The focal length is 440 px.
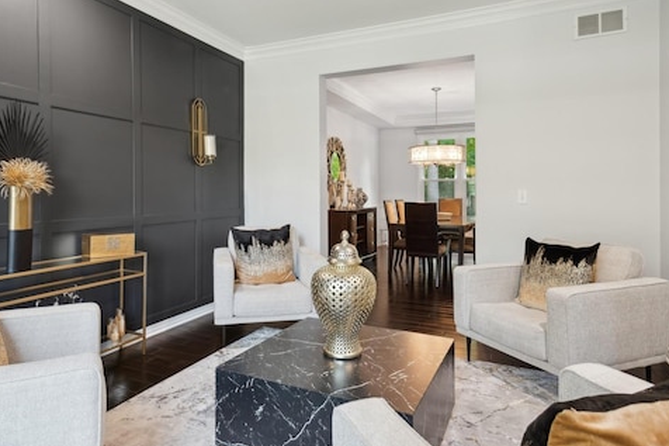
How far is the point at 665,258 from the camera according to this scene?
3.14 metres

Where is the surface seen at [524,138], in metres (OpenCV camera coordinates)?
(1.50, -0.68, 3.53)

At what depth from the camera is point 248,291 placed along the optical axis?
3.12m

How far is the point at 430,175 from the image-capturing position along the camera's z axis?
9126 millimetres

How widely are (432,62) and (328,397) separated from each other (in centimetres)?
312

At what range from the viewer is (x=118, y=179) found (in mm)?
3048

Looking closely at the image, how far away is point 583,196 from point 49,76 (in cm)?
379

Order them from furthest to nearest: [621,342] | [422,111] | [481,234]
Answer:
[422,111] > [481,234] > [621,342]

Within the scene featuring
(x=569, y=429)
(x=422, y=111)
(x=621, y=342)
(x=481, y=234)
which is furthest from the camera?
(x=422, y=111)

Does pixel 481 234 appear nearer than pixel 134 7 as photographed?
No

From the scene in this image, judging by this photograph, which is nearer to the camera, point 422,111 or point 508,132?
point 508,132

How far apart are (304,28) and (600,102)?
2470 millimetres

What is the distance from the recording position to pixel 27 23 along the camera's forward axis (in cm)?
239

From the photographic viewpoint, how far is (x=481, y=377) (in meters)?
2.67

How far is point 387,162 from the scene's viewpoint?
932 cm

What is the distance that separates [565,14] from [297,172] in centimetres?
258

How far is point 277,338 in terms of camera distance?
2.16 metres

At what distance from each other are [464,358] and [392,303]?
57.1 inches

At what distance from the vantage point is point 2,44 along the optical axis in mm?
2273

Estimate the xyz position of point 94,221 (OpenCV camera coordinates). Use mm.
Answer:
(-1636, -12, 2876)

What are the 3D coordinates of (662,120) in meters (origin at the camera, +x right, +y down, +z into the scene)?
(2.25, -0.72, 3.11)

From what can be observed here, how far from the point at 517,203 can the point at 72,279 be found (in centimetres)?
328
